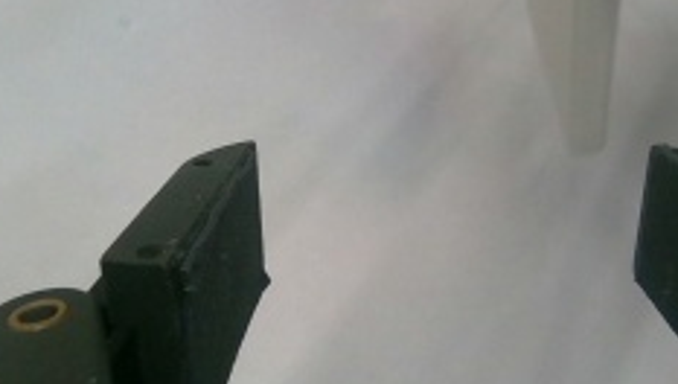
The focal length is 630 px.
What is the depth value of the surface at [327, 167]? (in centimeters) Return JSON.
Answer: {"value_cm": 22.6}
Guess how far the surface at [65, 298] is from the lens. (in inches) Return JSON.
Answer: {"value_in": 3.0}
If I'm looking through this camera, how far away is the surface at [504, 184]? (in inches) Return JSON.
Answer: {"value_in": 9.5}
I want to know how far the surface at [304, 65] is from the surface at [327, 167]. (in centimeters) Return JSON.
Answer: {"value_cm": 4.4}
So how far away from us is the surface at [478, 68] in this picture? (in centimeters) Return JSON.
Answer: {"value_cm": 26.5}
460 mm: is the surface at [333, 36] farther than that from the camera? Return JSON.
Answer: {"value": false}
